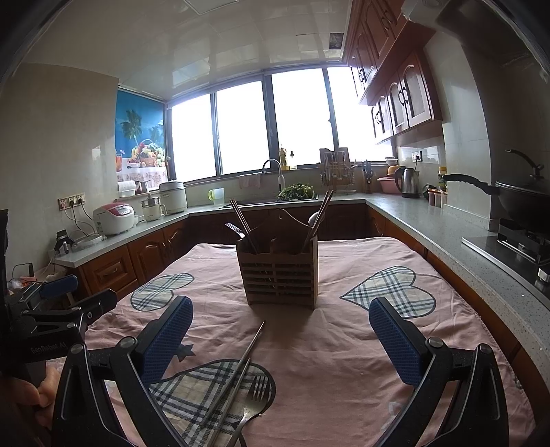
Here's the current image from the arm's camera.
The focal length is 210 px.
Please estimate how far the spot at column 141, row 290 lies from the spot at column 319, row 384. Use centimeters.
54.0
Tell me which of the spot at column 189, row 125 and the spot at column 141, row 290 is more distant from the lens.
spot at column 189, row 125
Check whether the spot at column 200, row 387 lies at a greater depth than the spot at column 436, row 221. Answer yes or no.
no
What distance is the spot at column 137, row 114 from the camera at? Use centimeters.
168.6
